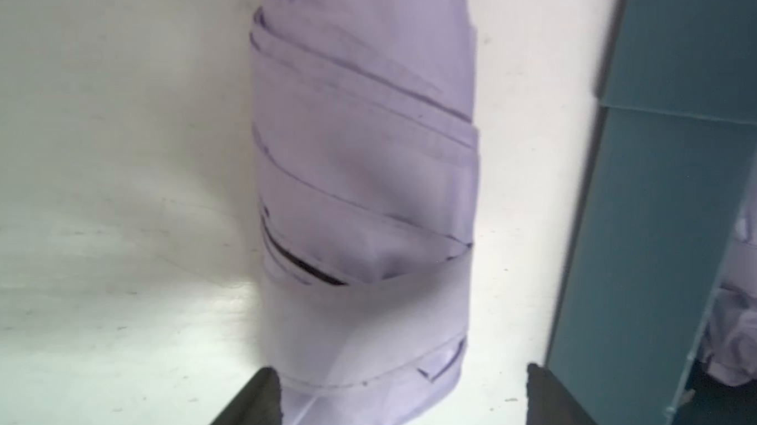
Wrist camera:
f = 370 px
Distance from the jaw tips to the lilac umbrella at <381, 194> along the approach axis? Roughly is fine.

2 centimetres.

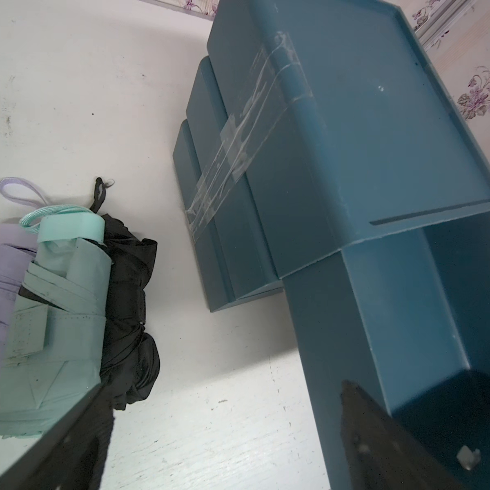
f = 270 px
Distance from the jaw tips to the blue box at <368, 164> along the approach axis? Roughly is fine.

10 centimetres.

